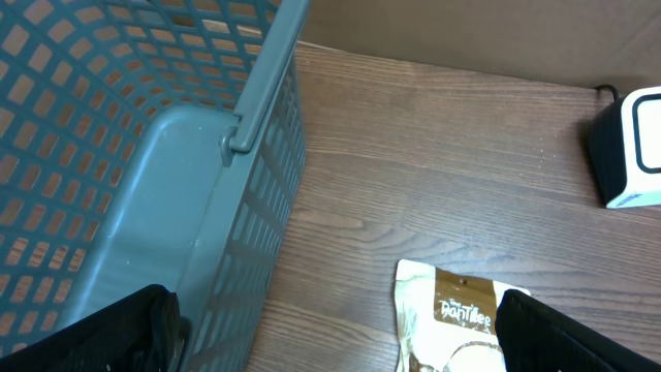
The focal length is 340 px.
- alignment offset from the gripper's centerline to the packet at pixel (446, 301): 126 millimeters right, then 203 millimeters down
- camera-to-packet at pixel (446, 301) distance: 368 millimeters
